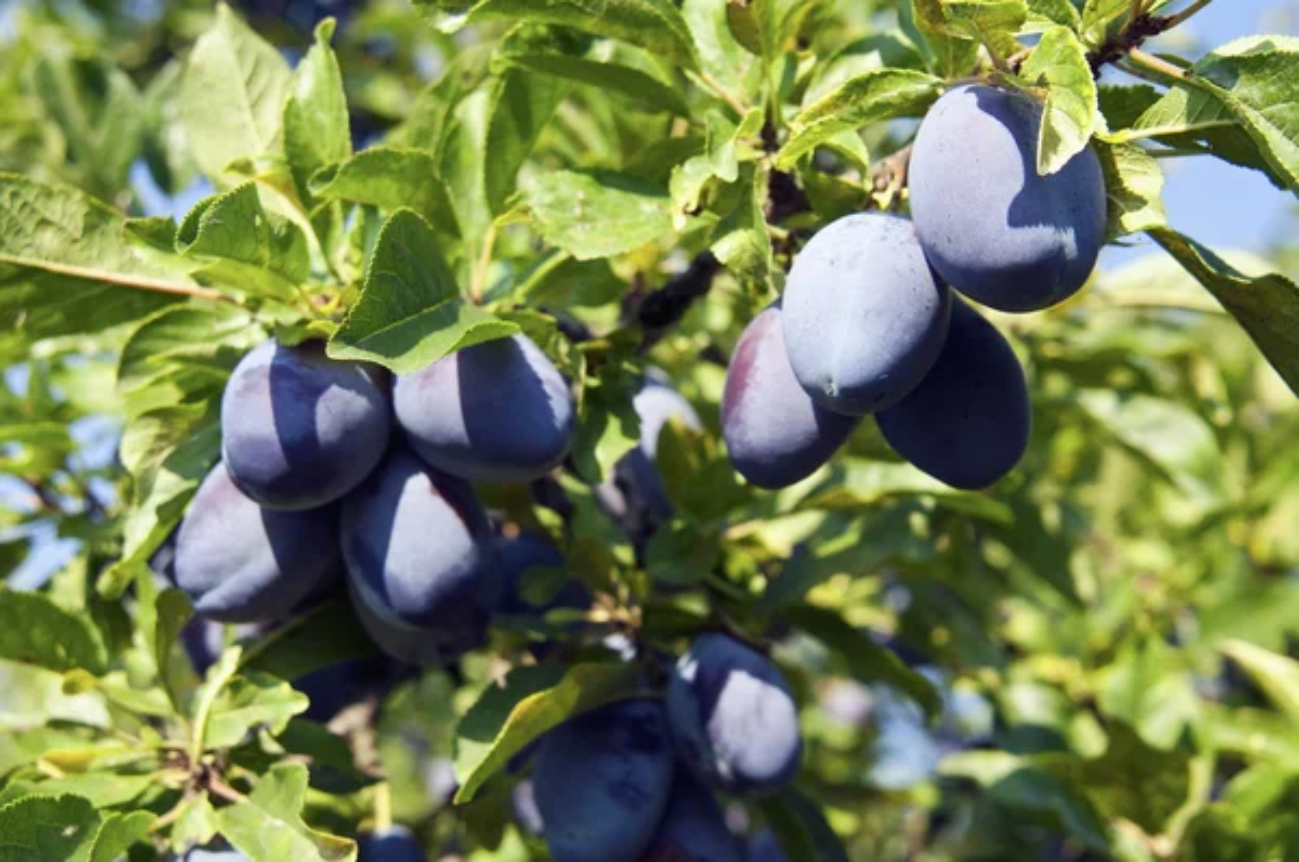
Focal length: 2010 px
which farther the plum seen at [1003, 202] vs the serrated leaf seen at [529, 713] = serrated leaf
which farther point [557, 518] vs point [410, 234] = point [557, 518]
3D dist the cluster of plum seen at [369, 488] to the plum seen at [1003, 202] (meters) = 0.150
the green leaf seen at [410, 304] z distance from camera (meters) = 0.394
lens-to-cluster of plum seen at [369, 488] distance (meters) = 0.426
